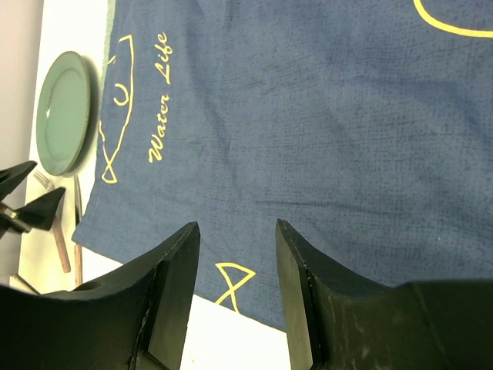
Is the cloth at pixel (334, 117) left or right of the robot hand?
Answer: right
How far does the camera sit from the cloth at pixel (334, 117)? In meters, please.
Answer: 0.243
